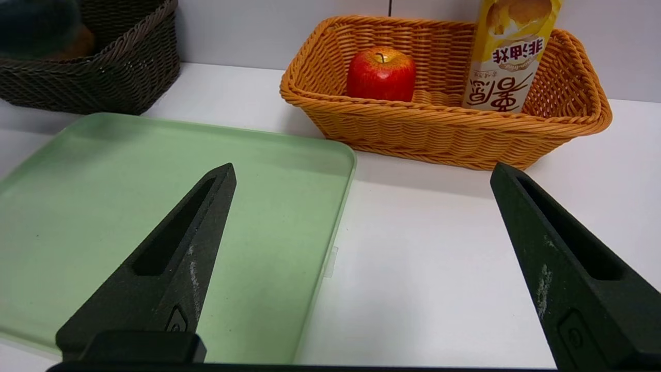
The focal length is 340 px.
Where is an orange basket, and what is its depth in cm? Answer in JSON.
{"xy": [423, 129], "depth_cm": 32.8}
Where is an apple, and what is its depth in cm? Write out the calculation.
Position in the image: (382, 67)
Endpoints: (348, 71), (415, 75)
Apparent size = sqrt((415 - 348)**2 + (75 - 71)**2) = 67 px
Actual size ~ 7.4 cm
Depth = focal length * actual size / apparent size = 340 * 7.4 / 67 = 37.6 cm
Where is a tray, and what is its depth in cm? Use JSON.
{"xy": [95, 189], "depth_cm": 37.4}
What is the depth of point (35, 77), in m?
0.404
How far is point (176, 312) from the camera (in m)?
0.077
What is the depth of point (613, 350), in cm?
6.7
